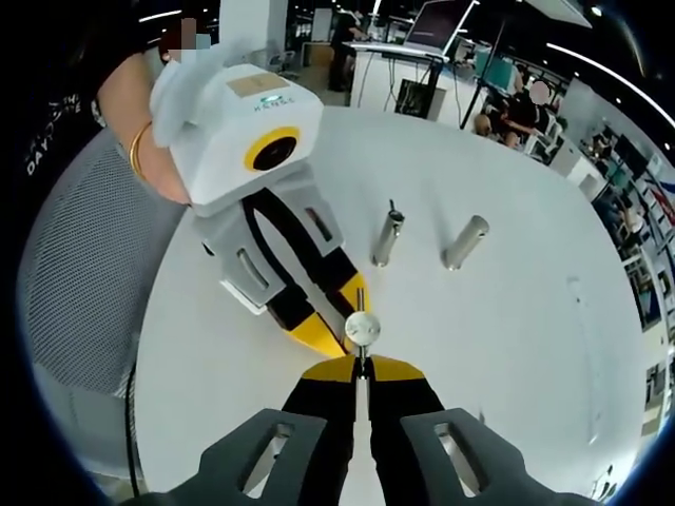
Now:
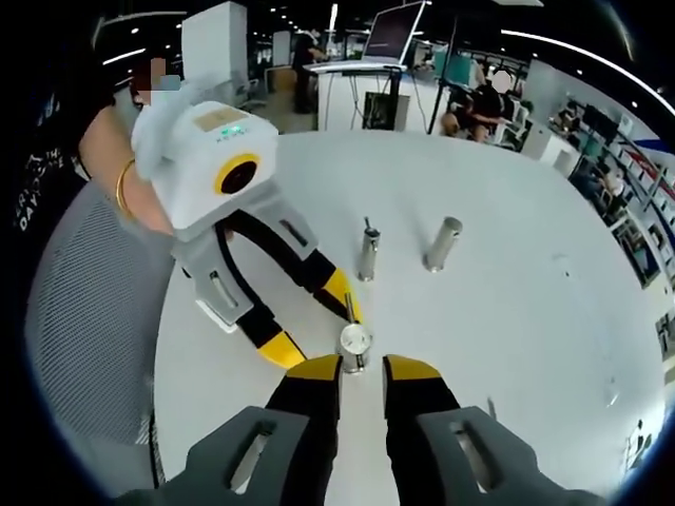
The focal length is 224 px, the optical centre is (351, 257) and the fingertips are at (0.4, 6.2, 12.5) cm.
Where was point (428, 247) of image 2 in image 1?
[450, 243]
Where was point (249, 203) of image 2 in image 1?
[276, 183]
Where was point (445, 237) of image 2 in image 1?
[470, 235]
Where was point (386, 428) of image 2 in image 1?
[370, 430]
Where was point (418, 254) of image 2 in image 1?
[437, 248]
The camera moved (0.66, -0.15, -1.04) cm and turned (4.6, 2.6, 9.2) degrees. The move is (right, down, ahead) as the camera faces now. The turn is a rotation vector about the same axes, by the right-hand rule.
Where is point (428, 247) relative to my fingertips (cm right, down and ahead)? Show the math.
Match in image 1: (450, 243)
Lens distortion: small
With the camera's turn undone = (450, 243) rotated by (-4.6, -2.6, -9.2) degrees = (436, 247)
Disparity in x = 436 − 428 = 8 px, too small to triangulate
Depth ≈ 25.9 cm
Right of the camera ≈ 9.3 cm
Down from the camera ≈ -1.2 cm
Offset = (right, down, depth) − fingertips = (9.3, -1.2, 25.9) − (0.4, 6.2, 12.5) = (8.9, -7.4, 13.4) cm
Is that point where the fingertips would close? no
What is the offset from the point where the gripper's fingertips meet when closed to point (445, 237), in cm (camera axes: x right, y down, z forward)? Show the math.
Match in image 1: (470, 235)
Lens distortion: small
With the camera's turn undone = (470, 235) rotated by (-4.6, -2.6, -9.2) degrees = (453, 236)
Disparity in x = 453 − 445 = 8 px, too small to triangulate
Depth ≈ 19.9 cm
Right of the camera ≈ 8.9 cm
Down from the camera ≈ -1.9 cm
Offset = (right, down, depth) − fingertips = (8.9, -1.9, 19.9) − (0.4, 6.2, 12.5) = (8.5, -8.1, 7.4) cm
Is that point where the fingertips would close? no
